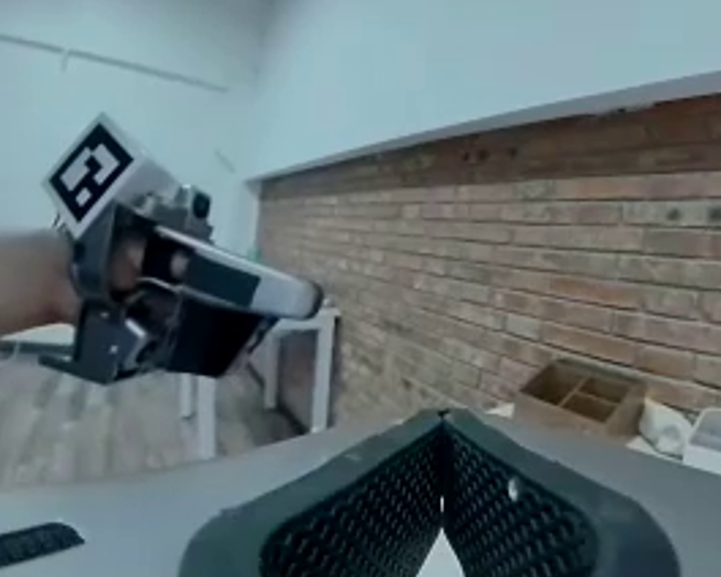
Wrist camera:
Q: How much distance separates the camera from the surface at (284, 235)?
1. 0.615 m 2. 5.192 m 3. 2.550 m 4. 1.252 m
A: 3.
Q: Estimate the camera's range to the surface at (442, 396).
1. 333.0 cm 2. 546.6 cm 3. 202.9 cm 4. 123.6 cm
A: 4.
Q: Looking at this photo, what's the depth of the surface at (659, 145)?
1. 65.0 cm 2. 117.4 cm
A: 1.
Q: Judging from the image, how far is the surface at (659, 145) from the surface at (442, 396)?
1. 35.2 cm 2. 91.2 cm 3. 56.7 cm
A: 2.
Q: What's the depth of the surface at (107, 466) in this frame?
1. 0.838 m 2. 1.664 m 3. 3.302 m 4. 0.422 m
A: 2.
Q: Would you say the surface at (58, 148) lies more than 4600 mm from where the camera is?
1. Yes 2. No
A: 2.
